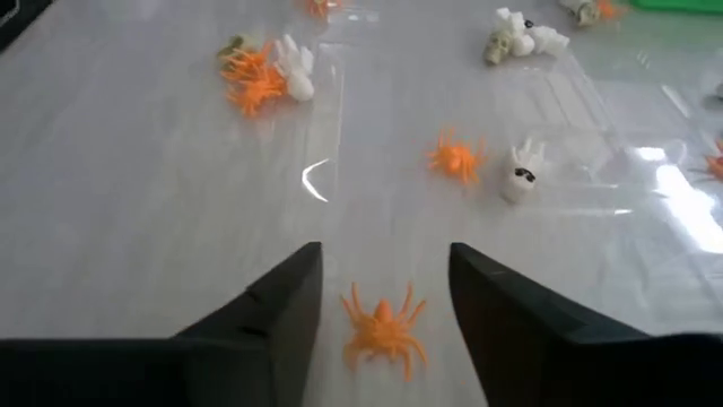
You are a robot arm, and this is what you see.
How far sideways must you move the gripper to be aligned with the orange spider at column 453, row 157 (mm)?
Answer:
Roughly 34mm right for the orange spider at column 453, row 157.
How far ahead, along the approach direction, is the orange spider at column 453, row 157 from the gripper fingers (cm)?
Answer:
Approx. 7cm.
